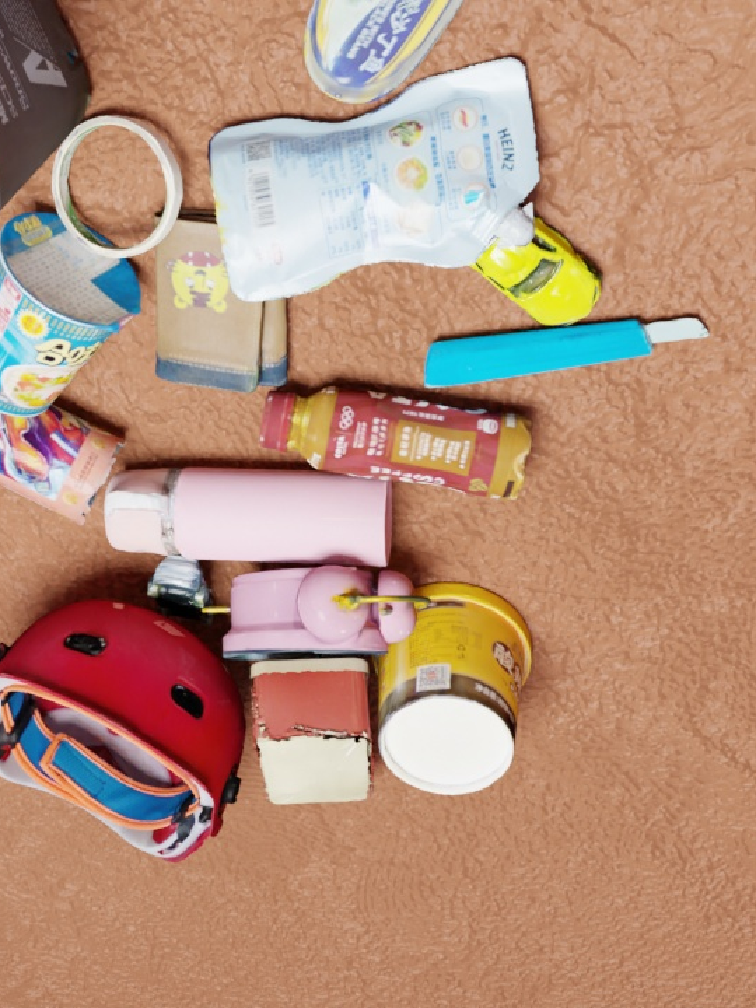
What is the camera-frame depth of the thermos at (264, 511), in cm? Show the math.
Edges: (103, 511), (391, 518)
Real size across the view: about 20.0 cm
Size in pixels = sqrt((391 - 103)^2 + (518 - 511)^2) = 288 px
Focal length: about 1280 px
Depth = focal length * real size / size in pixels = 1280 * 20.0 / 288 = 88.9 cm
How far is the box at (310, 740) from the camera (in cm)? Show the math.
Edges: (310, 658), (310, 804)
Real size across the view: about 10.8 cm
Size in pixels = 804 - 658 = 146 px
Depth = focal length * real size / size in pixels = 1280 * 10.8 / 146 = 94.7 cm
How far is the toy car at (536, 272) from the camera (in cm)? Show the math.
Edges: (494, 237), (585, 317)
Real size across the view: about 7.4 cm
Size in pixels = sqrt((585 - 494)^2 + (317 - 237)^2) = 121 px
Depth = focal length * real size / size in pixels = 1280 * 7.4 / 121 = 78.3 cm
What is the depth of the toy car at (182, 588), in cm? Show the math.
Edges: (146, 592), (211, 592)
Real size across the view: about 4.8 cm
Size in pixels = 211 - 146 = 65 px
Depth = focal length * real size / size in pixels = 1280 * 4.8 / 65 = 94.5 cm
